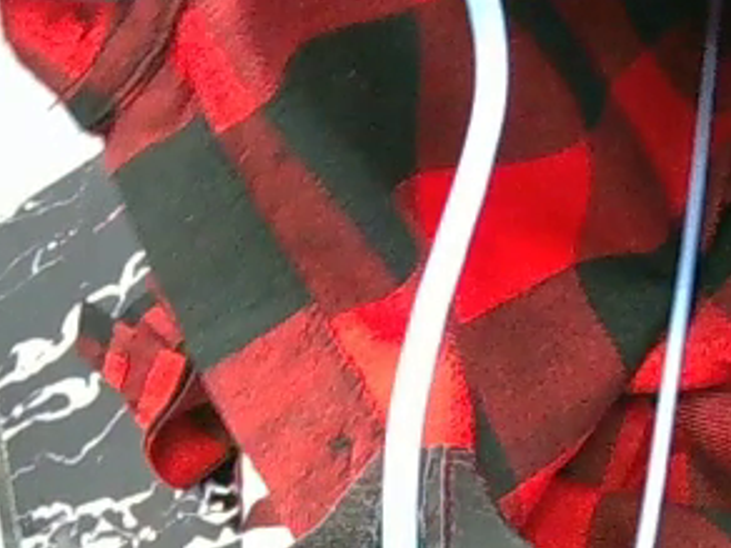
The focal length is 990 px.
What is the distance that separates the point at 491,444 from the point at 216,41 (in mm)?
87

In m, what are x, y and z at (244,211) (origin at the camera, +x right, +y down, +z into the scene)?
(-0.019, -0.010, 0.159)

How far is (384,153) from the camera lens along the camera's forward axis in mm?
161

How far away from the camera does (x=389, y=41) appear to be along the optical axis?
0.155 metres

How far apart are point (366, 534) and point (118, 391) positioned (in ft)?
1.199

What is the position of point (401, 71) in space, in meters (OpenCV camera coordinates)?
(0.006, -0.032, 0.158)

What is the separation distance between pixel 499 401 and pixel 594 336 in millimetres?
28

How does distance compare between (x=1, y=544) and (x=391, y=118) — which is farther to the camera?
(x=1, y=544)

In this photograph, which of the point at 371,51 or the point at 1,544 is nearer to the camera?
the point at 371,51

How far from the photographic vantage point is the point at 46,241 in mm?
552

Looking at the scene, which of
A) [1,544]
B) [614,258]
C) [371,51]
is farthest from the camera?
[1,544]

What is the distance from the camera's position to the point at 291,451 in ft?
0.528

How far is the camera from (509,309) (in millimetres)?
186

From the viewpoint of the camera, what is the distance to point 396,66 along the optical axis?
0.157m

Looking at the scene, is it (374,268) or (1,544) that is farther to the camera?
(1,544)

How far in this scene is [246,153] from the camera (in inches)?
6.04

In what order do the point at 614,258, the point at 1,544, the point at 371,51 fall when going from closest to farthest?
the point at 371,51 < the point at 614,258 < the point at 1,544

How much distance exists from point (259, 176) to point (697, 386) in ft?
0.354

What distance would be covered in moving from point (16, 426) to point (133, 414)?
6.9 centimetres

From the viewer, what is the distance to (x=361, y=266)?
0.161 metres

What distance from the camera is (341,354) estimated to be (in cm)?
16.1

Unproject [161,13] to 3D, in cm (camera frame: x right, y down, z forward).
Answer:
(-2.8, -3.6, 14.4)
